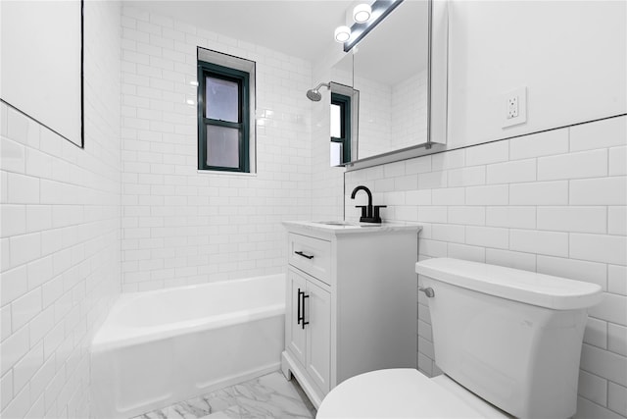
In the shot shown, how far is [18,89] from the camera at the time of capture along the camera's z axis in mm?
678

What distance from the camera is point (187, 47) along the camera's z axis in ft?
6.97

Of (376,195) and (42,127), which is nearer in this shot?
(42,127)

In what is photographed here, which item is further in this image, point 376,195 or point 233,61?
point 233,61

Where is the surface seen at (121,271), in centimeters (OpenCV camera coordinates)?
(-144, 46, 197)

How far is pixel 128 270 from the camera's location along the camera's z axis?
6.52ft

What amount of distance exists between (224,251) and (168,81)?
4.75 feet

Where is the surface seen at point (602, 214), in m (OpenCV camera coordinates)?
(0.87, 0.01, 0.79)

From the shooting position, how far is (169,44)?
6.77 ft

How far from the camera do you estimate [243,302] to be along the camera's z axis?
2334 mm

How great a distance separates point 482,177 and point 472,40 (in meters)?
0.61

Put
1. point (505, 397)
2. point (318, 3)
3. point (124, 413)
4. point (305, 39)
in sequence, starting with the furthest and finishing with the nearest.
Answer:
point (305, 39), point (318, 3), point (124, 413), point (505, 397)

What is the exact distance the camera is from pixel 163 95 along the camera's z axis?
6.73ft

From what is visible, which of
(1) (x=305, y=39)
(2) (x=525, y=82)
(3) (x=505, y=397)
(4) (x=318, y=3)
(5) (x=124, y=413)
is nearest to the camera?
(3) (x=505, y=397)

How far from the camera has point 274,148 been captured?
97.7 inches

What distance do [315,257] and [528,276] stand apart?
0.84 meters

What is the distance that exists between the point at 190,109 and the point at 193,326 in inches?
65.2

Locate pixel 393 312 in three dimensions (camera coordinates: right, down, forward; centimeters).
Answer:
(40, 51, 130)

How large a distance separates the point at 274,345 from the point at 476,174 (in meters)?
1.56

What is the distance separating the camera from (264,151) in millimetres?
2438

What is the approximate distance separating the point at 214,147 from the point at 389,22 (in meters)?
1.72

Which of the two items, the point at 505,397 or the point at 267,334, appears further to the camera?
the point at 267,334

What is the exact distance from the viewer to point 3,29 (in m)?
0.63
